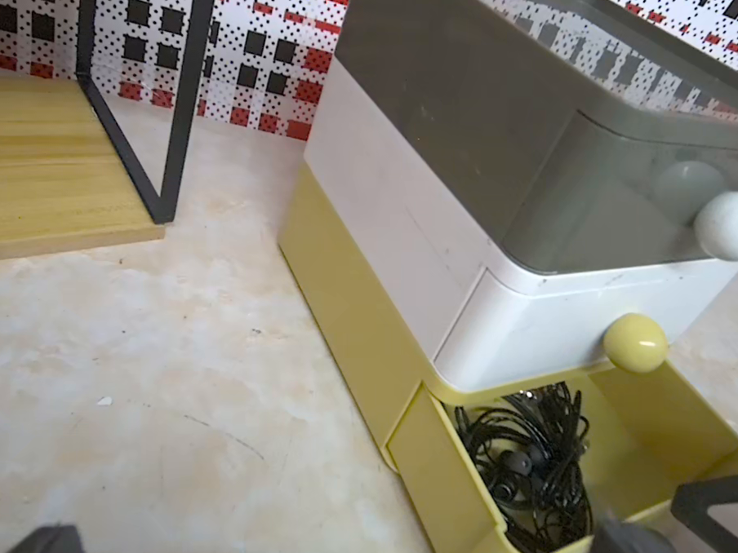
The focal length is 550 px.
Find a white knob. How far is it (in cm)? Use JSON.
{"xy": [735, 224], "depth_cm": 23.5}
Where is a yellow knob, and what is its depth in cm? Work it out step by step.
Location: (637, 340)
Edges: (615, 365), (657, 323)
Span in the image = sqrt((657 - 615)**2 + (365 - 323)**2) = 59 px
Actual span ~ 2.9 cm
Depth = focal length * actual span / span in the image = 550 * 2.9 / 59 = 27.0 cm
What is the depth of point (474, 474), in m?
0.254
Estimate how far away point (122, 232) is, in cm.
36.9
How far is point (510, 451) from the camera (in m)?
0.315
